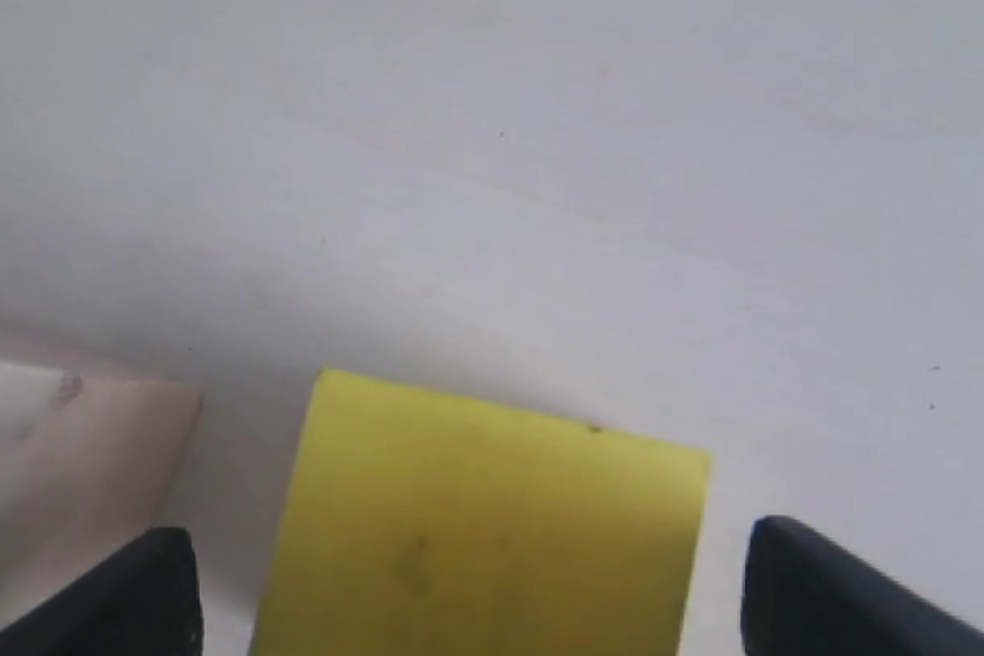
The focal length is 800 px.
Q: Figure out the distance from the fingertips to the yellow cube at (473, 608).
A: The gap from the gripper tips to the yellow cube at (473, 608) is around 0.7cm.
